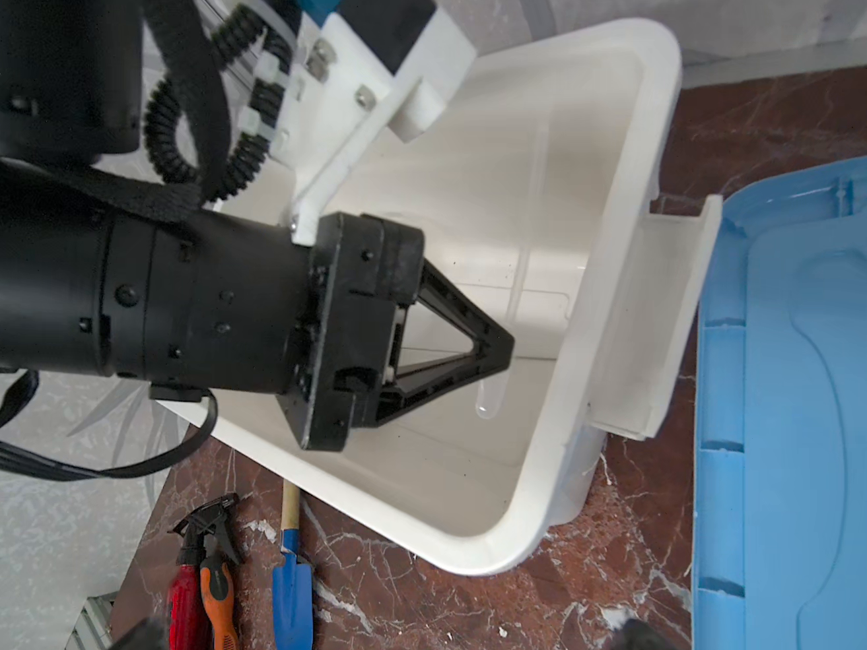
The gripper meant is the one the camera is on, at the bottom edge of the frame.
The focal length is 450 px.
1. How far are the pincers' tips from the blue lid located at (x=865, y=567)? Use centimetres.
The fingertips are 27.9 centimetres from the blue lid located at (x=865, y=567).
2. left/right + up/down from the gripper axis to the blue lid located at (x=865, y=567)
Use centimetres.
To center the blue lid located at (x=865, y=567) on the tool axis, the gripper moves 24.5 centimetres right and 9.1 centimetres down.
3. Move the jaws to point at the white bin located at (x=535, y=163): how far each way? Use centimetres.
I'd say 9.9 centimetres right and 7.7 centimetres up.
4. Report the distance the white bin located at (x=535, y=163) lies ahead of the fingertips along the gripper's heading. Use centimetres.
I'd say 24.8 centimetres.
